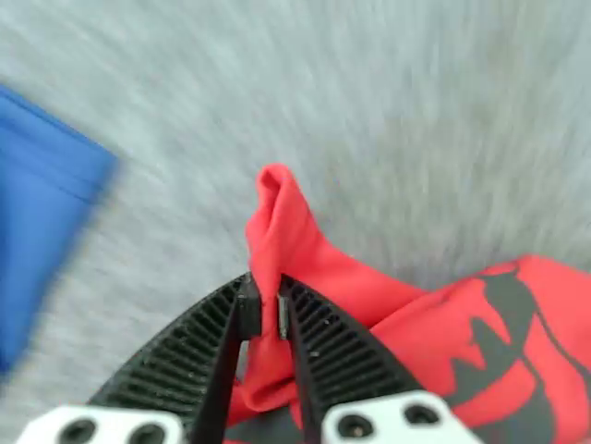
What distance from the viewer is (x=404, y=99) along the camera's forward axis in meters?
0.169

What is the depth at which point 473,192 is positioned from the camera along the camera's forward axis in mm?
181

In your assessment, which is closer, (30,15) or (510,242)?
(30,15)

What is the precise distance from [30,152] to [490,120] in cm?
18.0

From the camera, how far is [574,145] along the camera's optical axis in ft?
0.602

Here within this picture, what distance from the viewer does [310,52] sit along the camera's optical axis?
0.160 meters

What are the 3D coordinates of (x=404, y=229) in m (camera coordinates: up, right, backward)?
(-0.005, 0.051, -0.180)

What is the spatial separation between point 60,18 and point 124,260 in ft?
0.293

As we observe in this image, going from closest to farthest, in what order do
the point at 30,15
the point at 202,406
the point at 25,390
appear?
1. the point at 202,406
2. the point at 30,15
3. the point at 25,390

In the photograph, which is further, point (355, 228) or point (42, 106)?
point (355, 228)

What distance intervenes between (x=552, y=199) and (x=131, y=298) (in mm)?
186

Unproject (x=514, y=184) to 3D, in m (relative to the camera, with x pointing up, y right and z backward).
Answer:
(0.015, 0.099, -0.183)

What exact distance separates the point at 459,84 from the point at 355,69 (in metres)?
0.044

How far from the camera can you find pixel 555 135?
18.1cm

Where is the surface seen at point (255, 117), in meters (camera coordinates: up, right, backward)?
(0.039, -0.012, -0.162)

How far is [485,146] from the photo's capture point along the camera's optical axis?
0.178 meters

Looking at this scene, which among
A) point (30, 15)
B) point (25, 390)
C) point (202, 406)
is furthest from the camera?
point (25, 390)

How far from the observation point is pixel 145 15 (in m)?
0.150

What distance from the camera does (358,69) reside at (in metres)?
0.164

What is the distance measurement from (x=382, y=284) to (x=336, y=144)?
5.8cm

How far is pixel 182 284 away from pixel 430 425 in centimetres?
11.9

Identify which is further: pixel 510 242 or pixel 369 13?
pixel 510 242

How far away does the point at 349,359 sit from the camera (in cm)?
8.9
